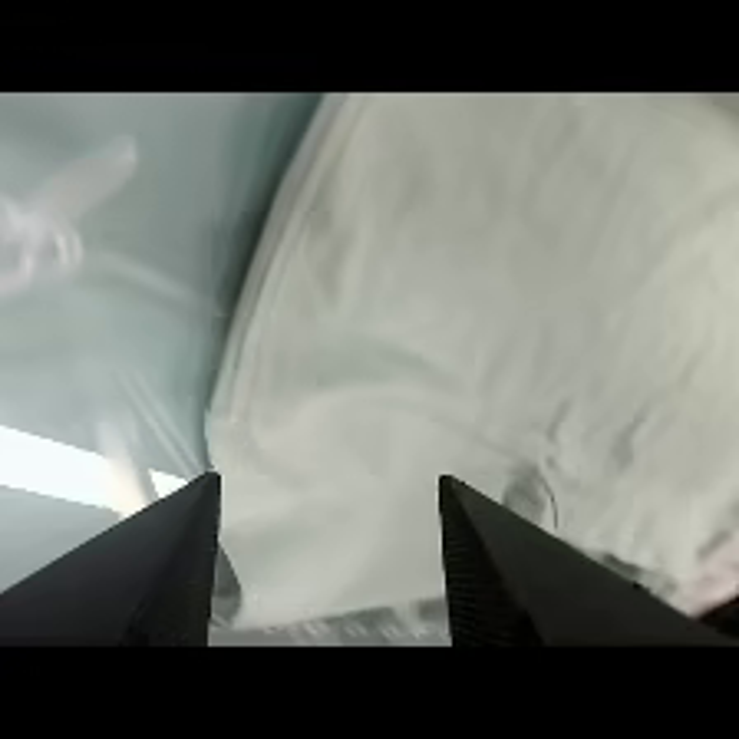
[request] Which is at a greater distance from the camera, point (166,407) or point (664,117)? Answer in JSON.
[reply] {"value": "point (664,117)"}
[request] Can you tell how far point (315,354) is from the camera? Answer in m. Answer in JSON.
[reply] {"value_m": 0.255}
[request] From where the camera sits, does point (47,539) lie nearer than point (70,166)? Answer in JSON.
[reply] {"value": false}
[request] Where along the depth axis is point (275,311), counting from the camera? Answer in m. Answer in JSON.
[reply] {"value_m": 0.234}
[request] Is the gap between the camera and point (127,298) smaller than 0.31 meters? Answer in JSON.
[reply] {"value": true}
